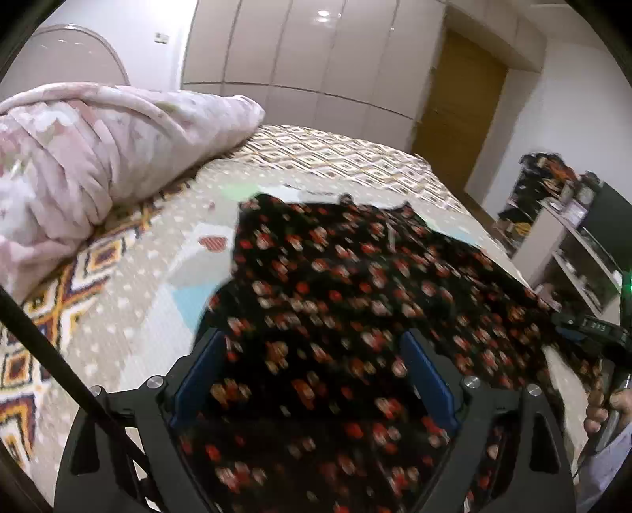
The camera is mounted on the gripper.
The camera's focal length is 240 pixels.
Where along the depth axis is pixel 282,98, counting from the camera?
171.2 centimetres

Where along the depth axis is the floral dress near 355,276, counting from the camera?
32.0 centimetres

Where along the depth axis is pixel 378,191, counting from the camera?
65.7 centimetres

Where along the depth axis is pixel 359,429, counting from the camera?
17.8 centimetres

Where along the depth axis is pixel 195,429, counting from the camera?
15.3 centimetres

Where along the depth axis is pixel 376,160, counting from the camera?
98.1 centimetres

